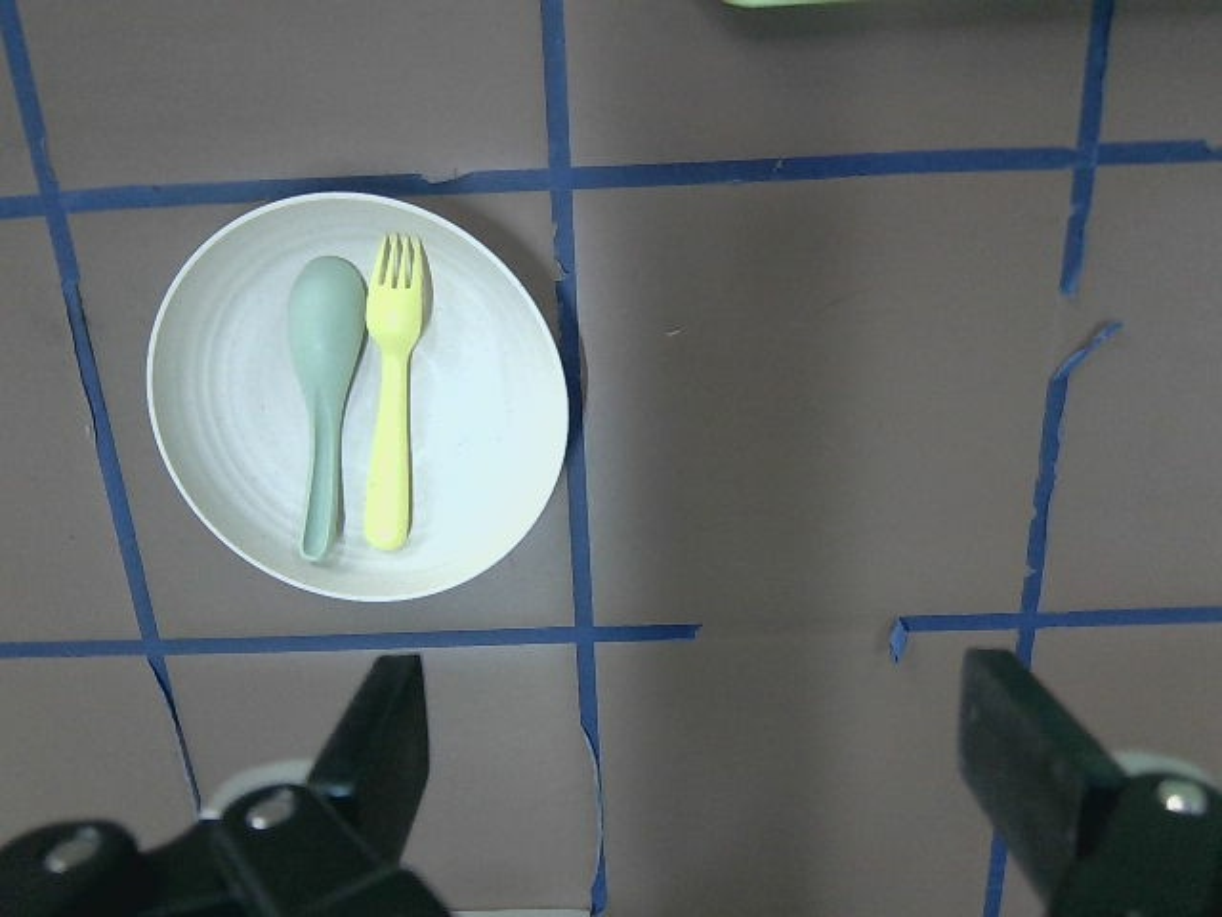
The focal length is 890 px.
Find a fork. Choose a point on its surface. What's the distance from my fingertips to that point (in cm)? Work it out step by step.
Where the fingertips would meet: pixel (691, 672), depth ≈ 15.9 cm
Fork: pixel (401, 272), depth ≈ 41.4 cm
Ahead = object depth - fingertip depth = 41.4 - 15.9 = 25.5 cm
Right of the fingertips ≈ -11.6 cm
Down from the fingertips ≈ -12.3 cm
Total distance = sqrt(ahead^2 + right^2 + down^2) = sqrt(25.5^2 + (-11.6)^2 + (-12.3)^2) = 30.6 cm
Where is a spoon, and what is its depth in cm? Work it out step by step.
Position in the image: (329, 287)
Edge pixels: (326, 256), (326, 554)
Size in the image = 554 - 256 = 298 px
Actual size ≈ 14.8 cm
Depth = focal length * actual size / size in the image = 890 * 14.8 / 298 = 44.2 cm
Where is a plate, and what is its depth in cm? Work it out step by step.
Position in the image: (489, 402)
Edge pixels: (147, 397), (566, 397)
Size in the image = 566 - 147 = 419 px
Actual size ≈ 19.6 cm
Depth = focal length * actual size / size in the image = 890 * 19.6 / 419 = 41.6 cm
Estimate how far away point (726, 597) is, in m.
0.477
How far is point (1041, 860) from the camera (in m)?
0.115
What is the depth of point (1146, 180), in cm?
40.8
